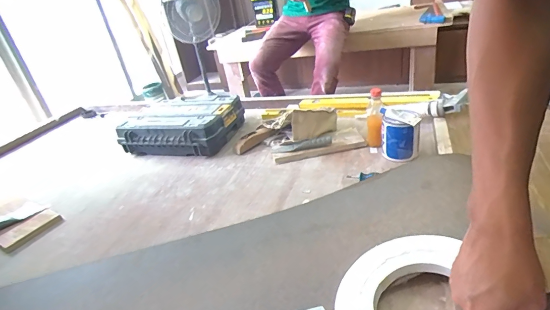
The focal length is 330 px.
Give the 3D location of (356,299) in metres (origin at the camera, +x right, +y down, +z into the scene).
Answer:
(0.137, 0.242, 0.558)

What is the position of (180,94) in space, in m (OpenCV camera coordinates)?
(-0.763, -0.493, 2.691)

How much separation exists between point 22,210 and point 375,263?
0.898 meters

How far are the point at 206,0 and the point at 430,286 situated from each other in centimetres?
230.7

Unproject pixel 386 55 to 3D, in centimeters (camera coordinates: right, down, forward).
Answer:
(72.9, -65.0, 217.5)

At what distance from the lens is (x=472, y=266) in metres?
0.336

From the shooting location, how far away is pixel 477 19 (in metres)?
0.328

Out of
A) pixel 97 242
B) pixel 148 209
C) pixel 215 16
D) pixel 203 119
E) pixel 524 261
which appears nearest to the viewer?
pixel 524 261

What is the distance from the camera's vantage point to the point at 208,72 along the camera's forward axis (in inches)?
99.19

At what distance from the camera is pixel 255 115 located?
1367mm

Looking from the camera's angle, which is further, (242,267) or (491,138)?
(242,267)

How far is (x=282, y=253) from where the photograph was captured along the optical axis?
704 millimetres

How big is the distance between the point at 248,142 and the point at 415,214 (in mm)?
594

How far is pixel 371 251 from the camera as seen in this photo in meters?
0.633

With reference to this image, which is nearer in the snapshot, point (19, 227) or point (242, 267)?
point (242, 267)

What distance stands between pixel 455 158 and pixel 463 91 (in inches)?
12.86

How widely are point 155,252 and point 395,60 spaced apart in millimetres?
1993

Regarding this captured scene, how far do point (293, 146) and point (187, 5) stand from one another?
5.019 ft

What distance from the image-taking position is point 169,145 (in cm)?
109.5

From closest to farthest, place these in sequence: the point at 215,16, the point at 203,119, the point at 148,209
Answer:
the point at 148,209 < the point at 203,119 < the point at 215,16

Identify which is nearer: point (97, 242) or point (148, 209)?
point (97, 242)

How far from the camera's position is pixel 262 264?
0.684 meters

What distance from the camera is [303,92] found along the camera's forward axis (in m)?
2.594
